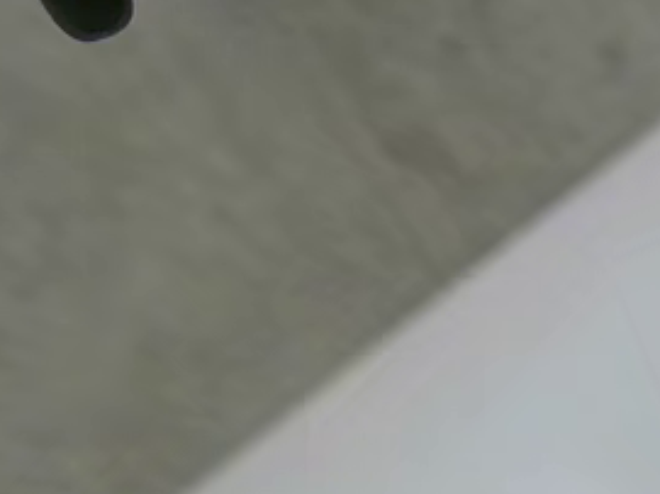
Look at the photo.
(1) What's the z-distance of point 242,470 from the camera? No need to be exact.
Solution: 68 cm.
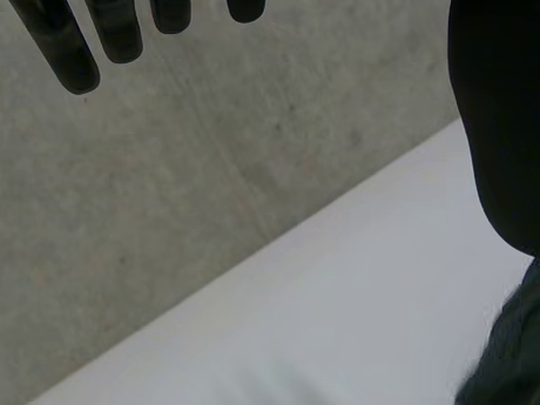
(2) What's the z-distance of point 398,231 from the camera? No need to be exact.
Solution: 48 cm.
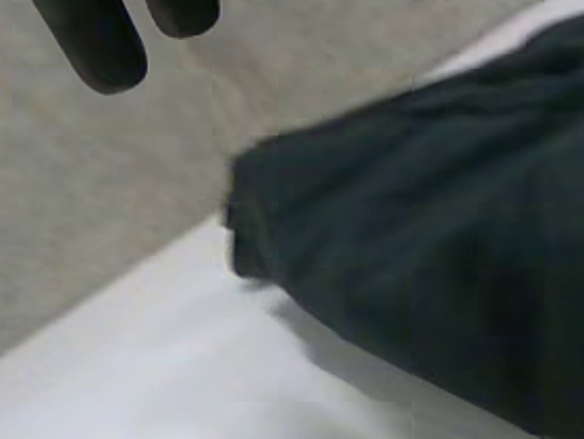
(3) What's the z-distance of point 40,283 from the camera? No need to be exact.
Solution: 63 cm.
